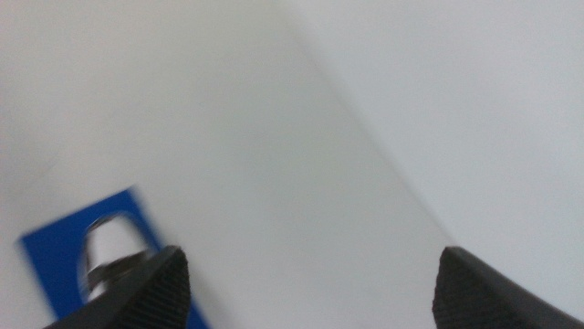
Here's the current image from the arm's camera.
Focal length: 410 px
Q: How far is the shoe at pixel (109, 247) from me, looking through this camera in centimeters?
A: 37.2
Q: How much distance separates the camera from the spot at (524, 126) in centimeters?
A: 38.8
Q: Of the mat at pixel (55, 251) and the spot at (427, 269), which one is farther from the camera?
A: spot at (427, 269)
